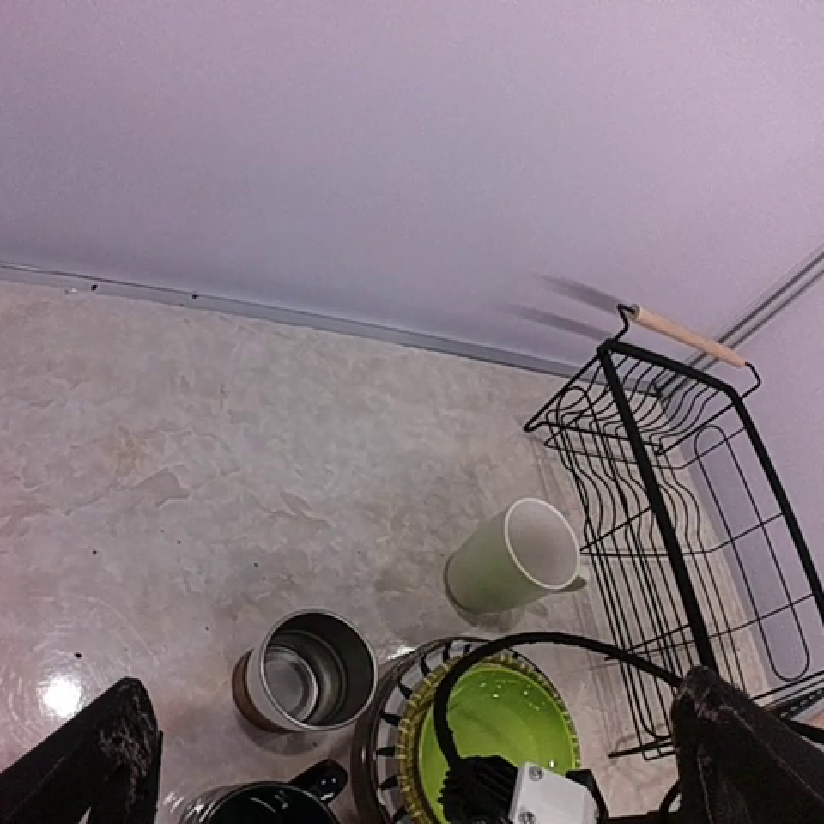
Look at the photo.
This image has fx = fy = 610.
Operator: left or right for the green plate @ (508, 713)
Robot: Right
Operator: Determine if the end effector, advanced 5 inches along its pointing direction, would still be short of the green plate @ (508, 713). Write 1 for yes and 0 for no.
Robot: 1
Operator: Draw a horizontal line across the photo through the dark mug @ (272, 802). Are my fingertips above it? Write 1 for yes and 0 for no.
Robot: 1
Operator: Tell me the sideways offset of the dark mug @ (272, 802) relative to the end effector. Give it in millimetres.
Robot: Left 75 millimetres
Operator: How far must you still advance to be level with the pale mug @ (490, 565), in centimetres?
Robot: 31.3 centimetres
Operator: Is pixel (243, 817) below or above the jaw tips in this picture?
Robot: Below
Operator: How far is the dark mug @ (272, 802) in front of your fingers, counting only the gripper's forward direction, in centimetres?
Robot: 9.8 centimetres
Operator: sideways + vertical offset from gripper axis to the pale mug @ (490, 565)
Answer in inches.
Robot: Right 2.7 inches, down 9.2 inches
